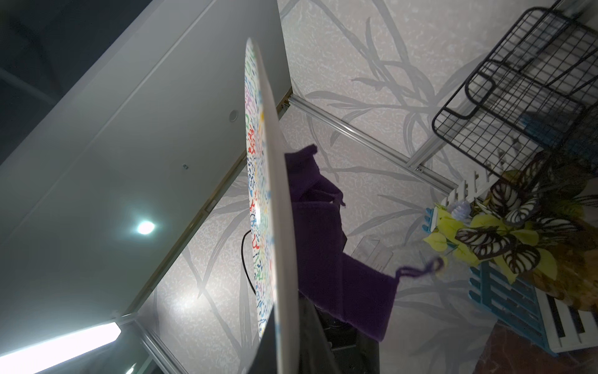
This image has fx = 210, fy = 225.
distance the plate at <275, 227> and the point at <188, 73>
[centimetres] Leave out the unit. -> 190.2
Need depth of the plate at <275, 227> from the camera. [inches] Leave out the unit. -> 2.5
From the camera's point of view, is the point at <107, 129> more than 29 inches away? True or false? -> True
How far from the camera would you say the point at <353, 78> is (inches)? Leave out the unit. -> 24.9
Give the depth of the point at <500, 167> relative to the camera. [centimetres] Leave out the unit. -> 42.4
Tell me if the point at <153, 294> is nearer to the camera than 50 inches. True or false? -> True
